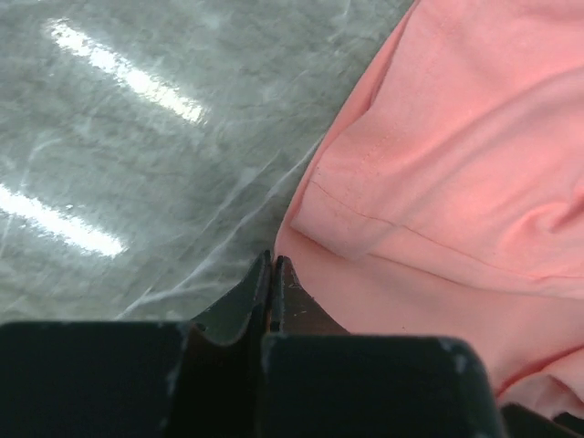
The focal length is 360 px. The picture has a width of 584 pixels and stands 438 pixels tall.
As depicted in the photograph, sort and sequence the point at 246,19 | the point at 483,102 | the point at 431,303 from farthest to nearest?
the point at 431,303 > the point at 483,102 > the point at 246,19

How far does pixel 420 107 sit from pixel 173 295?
0.15 meters

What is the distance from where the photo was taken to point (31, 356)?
0.105ft

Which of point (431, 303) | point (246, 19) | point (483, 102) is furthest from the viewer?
point (431, 303)

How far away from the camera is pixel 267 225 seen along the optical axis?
169 millimetres

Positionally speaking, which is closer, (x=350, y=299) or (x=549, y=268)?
(x=350, y=299)

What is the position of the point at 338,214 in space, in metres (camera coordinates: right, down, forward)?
(0.023, -0.003, 0.171)

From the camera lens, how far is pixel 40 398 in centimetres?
3.0

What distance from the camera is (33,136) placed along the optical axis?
136 millimetres

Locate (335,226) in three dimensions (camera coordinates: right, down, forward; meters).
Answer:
(0.021, 0.003, 0.172)

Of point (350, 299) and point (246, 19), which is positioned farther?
point (350, 299)

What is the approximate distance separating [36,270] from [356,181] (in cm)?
14.3

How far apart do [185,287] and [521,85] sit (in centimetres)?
19.5

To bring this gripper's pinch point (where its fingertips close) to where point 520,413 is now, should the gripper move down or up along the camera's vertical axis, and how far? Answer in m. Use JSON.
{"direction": "down", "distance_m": 0.087}

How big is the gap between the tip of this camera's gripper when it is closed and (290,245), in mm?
25

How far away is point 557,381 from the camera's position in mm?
239

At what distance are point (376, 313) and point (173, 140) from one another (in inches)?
5.28

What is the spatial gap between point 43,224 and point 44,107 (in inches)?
1.82

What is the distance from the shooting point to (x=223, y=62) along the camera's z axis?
0.495 ft

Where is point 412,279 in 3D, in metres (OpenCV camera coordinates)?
(0.066, 0.031, 0.192)

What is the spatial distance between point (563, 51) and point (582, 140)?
49 mm

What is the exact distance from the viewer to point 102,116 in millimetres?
142

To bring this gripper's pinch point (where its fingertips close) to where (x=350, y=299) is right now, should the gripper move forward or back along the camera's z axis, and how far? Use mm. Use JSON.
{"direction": "forward", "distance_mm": 37}

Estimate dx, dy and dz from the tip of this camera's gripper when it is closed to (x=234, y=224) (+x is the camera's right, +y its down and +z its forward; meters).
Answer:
(-0.020, -0.016, 0.015)

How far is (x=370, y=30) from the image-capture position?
16.6 centimetres

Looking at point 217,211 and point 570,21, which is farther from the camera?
point 570,21

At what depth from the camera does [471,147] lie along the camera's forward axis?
0.18 meters
